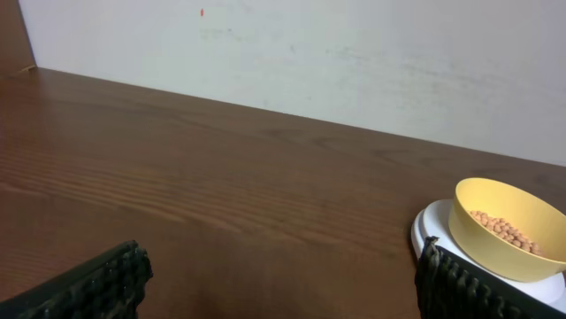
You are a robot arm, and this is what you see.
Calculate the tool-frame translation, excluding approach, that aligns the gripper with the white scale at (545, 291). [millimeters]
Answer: right by 251 mm / down by 161 mm
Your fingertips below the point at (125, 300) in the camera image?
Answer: no
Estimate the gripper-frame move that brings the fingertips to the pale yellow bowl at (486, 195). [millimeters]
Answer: right by 237 mm / down by 112 mm / forward by 212 mm
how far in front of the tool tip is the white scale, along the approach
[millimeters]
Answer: 121 mm
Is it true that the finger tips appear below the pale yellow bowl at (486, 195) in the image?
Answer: yes
